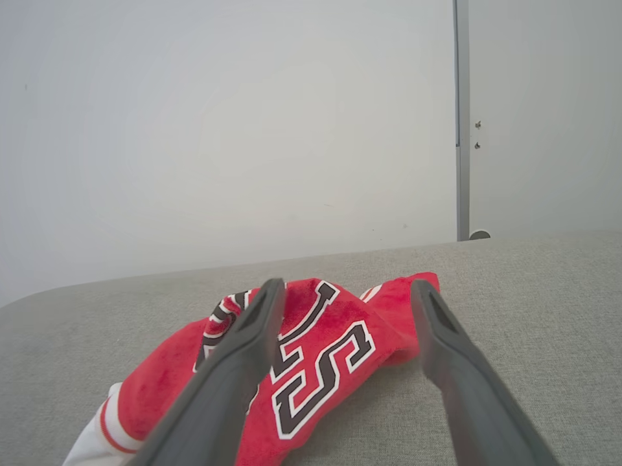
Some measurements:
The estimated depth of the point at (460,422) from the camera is 0.06 metres.
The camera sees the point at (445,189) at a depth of 0.55 metres.
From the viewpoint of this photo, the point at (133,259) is 0.74 metres away.
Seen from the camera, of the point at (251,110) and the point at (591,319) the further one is the point at (251,110).
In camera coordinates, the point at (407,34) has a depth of 0.47 metres.
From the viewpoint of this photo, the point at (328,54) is 0.50 metres away.
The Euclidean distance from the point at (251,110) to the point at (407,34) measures 0.28 metres.
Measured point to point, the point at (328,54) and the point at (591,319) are 0.49 metres apart.
